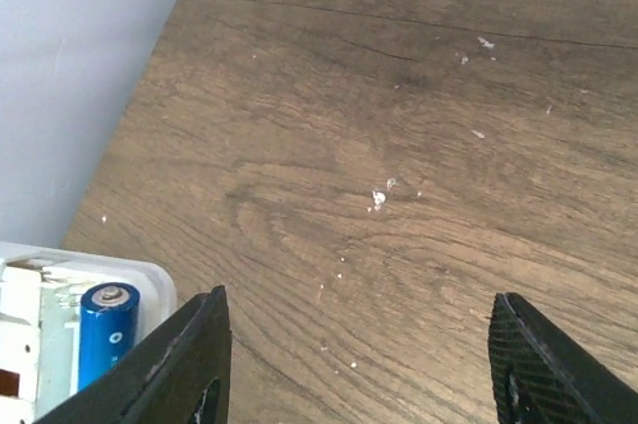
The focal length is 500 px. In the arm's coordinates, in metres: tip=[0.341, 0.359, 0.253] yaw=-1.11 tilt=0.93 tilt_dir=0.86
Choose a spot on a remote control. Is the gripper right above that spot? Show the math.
Remote control: pixel (15, 317)
Spot straight below the gripper: (565, 342)
Gap right in the picture ≈ -0.076 m
Gap up in the picture ≈ 0.001 m
Picture right, in the arm's axes = (cos(yaw), sin(yaw)) = (cos(-1.11), sin(-1.11)) = (0.445, -0.896)
Picture up, in the arm's axes = (-sin(yaw), cos(yaw)) = (0.896, 0.445)
Move = gap right · picture right + gap up · picture up = -0.076 · (0.445, -0.896) + 0.001 · (0.896, 0.445) = (-0.033, 0.069) m
New position = tip + move = (0.341, 0.359) + (-0.033, 0.069) = (0.308, 0.428) m
Distance to move = √((-0.033)² + 0.069²) = 0.076 m
Lined up (within 0.02 m)? 0.076 ≥ 0.02, so no
